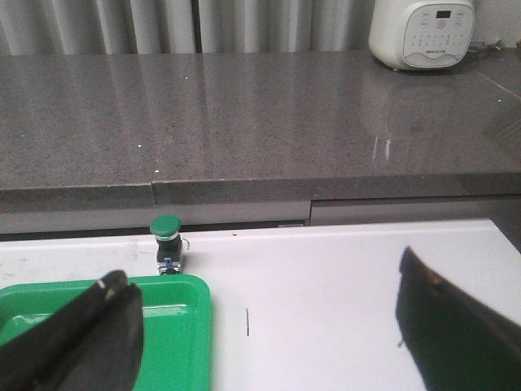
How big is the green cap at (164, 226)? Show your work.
True span ≈ 3.8 cm
Opposite edges: (150, 226), (180, 226)
Apparent span = 180 - 150 = 30 px
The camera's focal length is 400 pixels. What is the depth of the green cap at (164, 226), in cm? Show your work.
Depth = focal length * true span / apparent span = 400 * 3.8 / 30 = 50.7 cm
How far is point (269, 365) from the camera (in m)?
0.426
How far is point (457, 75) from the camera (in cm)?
92.9
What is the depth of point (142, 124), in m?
0.713
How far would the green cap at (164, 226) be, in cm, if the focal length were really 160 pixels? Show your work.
Depth = focal length * true span / apparent span = 160 * 3.8 / 30 = 20.3 cm
